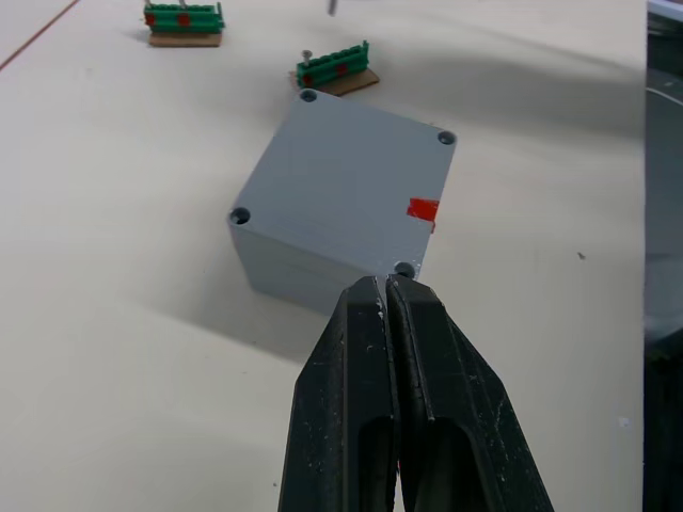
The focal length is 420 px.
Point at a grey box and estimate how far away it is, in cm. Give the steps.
Position in the image: (318, 221)
Endpoints: (249, 180), (429, 235)
Span in the image = sqrt((429 - 249)^2 + (235 - 180)^2) = 188 px
Actual span ≈ 6.9 cm
Depth = focal length * actual span / span in the image = 420 * 6.9 / 188 = 15.4 cm
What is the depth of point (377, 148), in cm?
16.7
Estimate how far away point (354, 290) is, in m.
0.083
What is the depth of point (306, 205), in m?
0.151
